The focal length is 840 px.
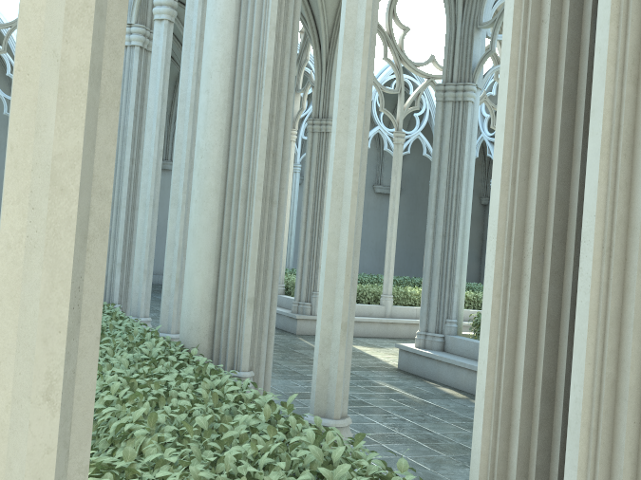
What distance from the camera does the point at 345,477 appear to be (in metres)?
2.79

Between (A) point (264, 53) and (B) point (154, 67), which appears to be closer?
(A) point (264, 53)

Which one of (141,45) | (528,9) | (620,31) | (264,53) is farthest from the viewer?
(141,45)

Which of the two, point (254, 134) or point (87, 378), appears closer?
point (87, 378)

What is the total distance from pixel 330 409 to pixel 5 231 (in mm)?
2856

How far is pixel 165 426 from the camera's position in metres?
3.32

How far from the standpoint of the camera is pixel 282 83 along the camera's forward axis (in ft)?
18.9

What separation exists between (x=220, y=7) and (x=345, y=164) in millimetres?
1978

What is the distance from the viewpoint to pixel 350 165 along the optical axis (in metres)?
4.23

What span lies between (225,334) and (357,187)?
71.0 inches

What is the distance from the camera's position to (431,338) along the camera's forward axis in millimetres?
11666

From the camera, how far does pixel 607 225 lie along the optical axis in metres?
2.14

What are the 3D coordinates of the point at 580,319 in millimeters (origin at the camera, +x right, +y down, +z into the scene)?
(666, 203, 2170)

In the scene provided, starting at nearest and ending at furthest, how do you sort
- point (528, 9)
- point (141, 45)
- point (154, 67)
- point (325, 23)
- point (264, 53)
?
point (528, 9) < point (264, 53) < point (154, 67) < point (141, 45) < point (325, 23)

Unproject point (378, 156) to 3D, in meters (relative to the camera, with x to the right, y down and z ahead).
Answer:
(2.12, -3.04, 30.81)

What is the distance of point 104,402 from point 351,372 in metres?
7.71

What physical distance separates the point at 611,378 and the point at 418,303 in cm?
1541

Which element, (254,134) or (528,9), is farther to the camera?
(254,134)

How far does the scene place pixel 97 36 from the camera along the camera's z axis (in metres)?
1.58

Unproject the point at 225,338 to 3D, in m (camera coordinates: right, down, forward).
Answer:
(-0.63, 0.65, 5.57)

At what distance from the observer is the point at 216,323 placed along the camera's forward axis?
5.60 meters

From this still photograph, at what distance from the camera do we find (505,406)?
2.51m

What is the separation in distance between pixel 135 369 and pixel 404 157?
88.9 feet
